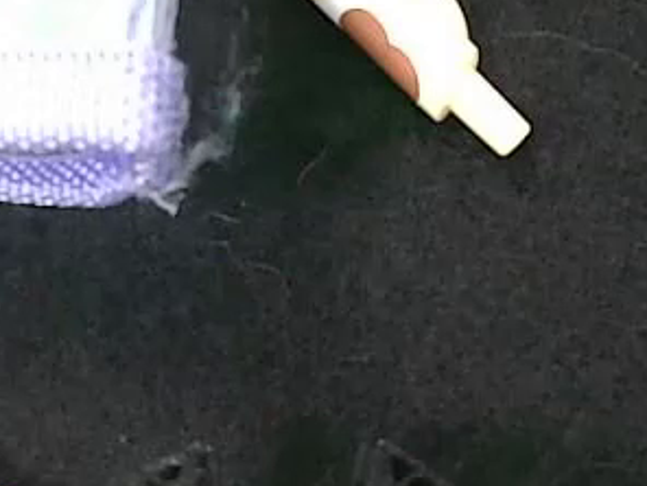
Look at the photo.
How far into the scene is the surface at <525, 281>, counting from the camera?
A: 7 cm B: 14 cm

B

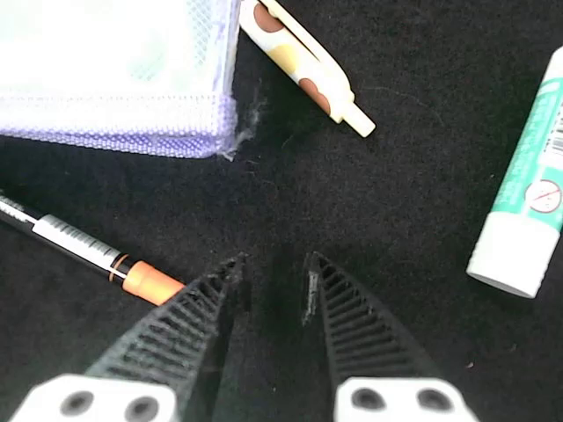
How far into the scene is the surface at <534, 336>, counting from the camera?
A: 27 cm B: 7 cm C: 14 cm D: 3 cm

C

